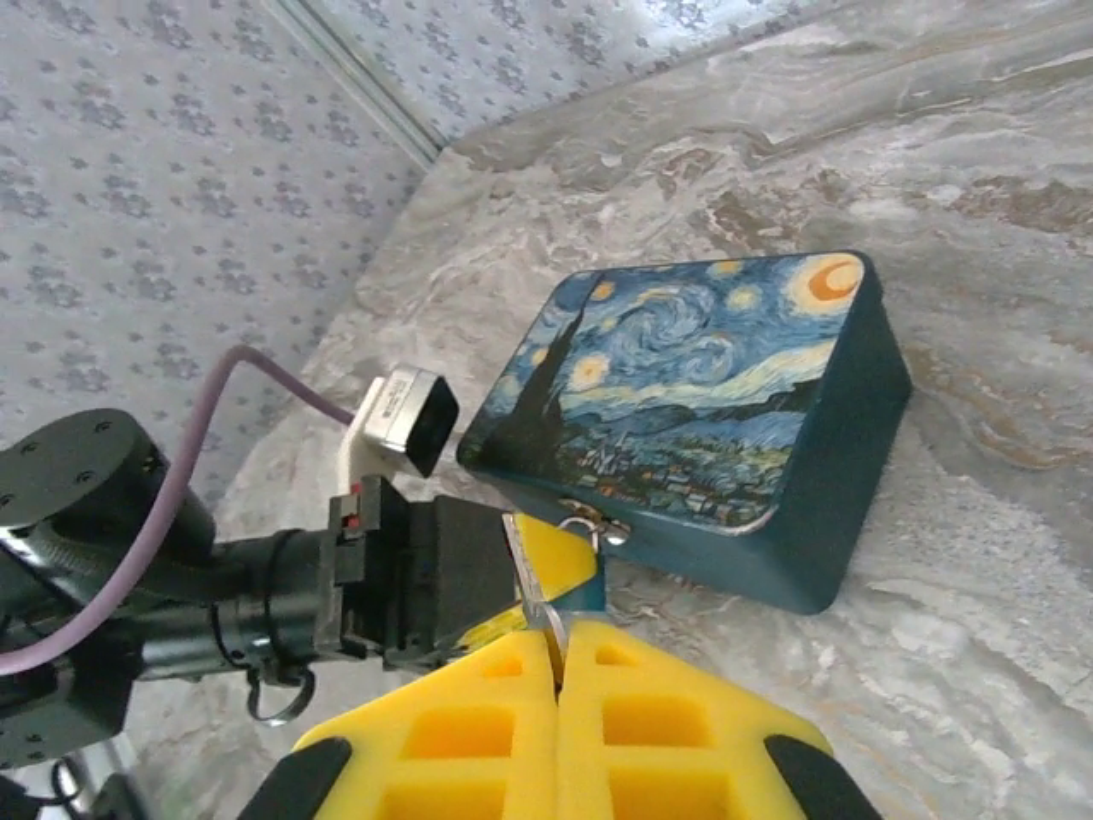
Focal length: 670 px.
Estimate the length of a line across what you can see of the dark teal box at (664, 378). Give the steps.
True size ≈ 17.2 cm
Endpoints: (529, 330), (885, 457)
Size in pixels = √((885 − 529)² + (457 − 330)²) = 378 px
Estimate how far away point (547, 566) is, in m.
0.258
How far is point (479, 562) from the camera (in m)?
0.258
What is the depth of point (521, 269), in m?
0.563
